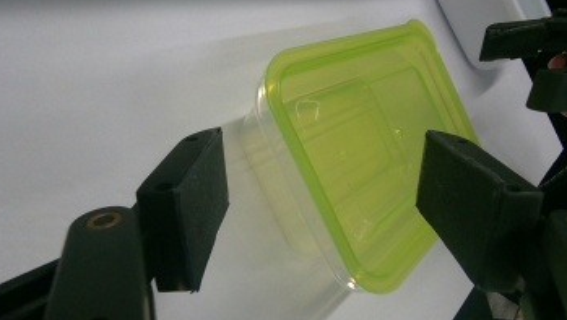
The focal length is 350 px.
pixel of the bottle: no bottle visible
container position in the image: [363, 156]
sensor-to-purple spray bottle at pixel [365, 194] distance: can't see any purple spray bottle
